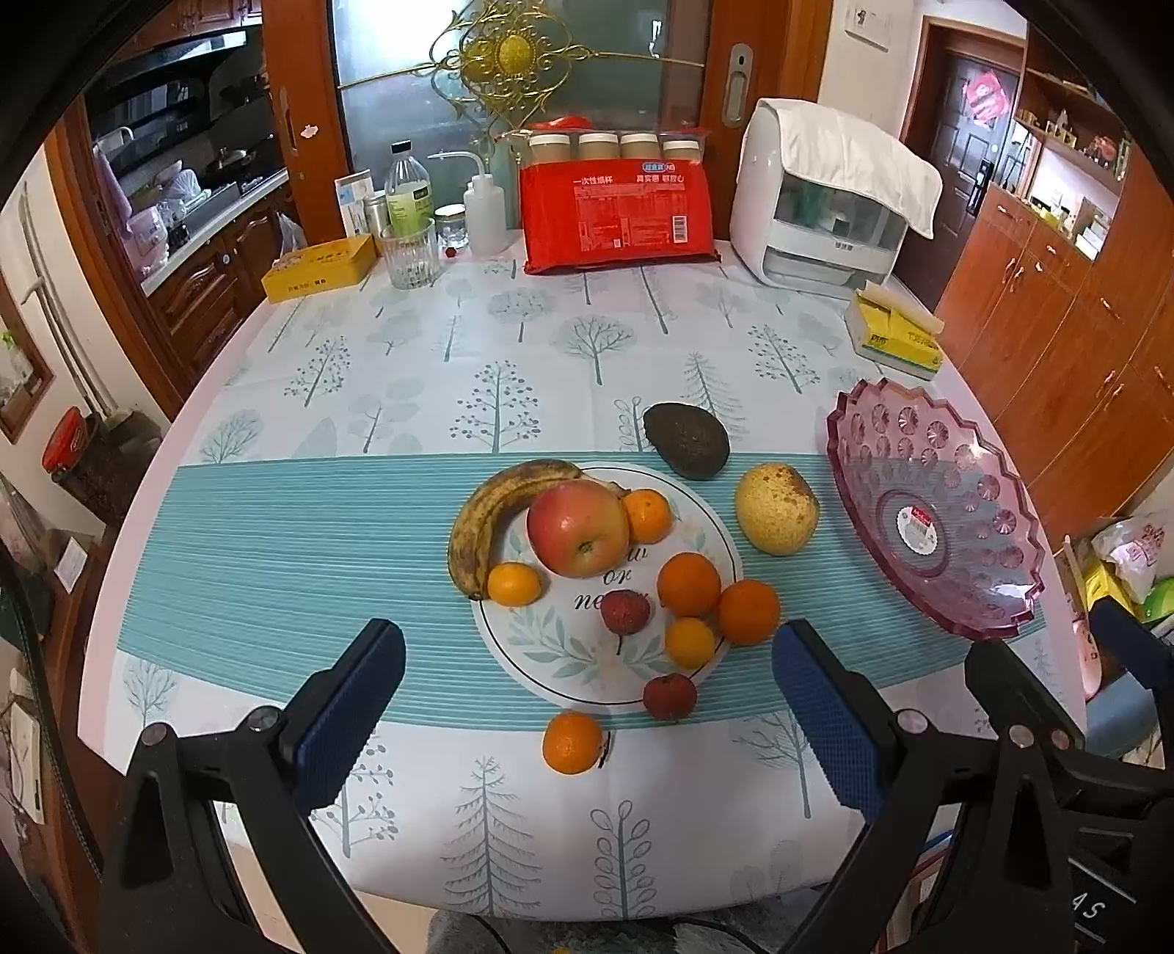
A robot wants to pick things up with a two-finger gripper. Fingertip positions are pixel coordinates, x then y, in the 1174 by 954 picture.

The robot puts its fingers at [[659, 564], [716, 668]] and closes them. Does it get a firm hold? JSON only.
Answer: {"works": true}

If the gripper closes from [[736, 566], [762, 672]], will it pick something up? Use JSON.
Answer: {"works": true}

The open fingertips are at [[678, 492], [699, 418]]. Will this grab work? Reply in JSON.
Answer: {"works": true}

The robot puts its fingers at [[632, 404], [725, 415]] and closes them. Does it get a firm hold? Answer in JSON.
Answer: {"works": false, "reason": "misses"}

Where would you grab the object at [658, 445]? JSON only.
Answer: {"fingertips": [[632, 434], [732, 464]]}

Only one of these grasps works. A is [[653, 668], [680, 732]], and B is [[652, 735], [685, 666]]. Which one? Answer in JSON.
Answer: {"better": "A", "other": "blocked"}

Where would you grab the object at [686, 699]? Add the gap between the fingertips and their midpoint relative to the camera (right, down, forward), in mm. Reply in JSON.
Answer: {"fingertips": [[642, 668], [690, 731]], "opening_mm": 55, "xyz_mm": [54, 132, 272]}

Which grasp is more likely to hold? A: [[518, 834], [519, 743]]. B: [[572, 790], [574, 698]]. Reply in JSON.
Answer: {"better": "B", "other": "misses"}

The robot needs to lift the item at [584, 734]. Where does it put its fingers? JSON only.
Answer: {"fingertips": [[527, 741], [616, 745]]}

